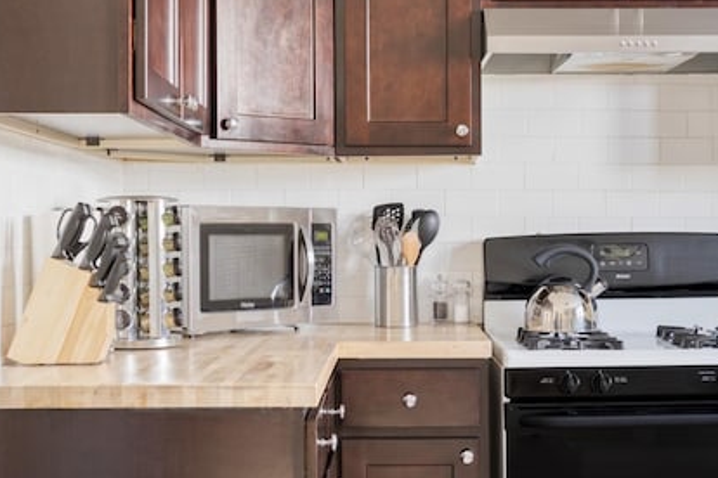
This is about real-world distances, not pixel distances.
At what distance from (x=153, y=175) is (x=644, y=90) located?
5.18 ft

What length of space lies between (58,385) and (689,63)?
2015mm

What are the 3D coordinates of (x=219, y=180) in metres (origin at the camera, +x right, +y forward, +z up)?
(-0.44, 2.85, 0.18)

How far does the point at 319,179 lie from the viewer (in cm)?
284

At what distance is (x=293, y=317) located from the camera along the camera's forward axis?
8.44ft

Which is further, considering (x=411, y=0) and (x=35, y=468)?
(x=411, y=0)

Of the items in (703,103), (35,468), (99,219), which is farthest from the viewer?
(703,103)

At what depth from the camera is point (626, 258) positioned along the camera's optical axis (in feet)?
9.00

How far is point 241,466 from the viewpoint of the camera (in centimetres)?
166

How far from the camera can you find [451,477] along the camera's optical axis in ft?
7.48

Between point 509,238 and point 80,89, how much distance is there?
4.95ft

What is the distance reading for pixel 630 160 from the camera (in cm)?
282

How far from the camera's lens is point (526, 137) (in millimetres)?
2824

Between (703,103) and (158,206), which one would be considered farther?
(703,103)

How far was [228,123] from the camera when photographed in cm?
234

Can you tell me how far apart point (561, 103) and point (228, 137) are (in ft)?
3.61

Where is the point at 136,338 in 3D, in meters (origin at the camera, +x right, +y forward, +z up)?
(-0.54, 2.20, -0.24)

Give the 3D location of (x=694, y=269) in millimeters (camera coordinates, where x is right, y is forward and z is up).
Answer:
(1044, 2739, -94)

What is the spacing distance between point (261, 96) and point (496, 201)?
857mm

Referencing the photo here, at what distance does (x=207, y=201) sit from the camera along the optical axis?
2.86 m

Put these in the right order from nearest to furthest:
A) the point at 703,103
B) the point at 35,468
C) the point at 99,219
the point at 35,468, the point at 99,219, the point at 703,103

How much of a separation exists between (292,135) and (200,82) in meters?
0.32

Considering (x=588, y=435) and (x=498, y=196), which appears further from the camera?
(x=498, y=196)
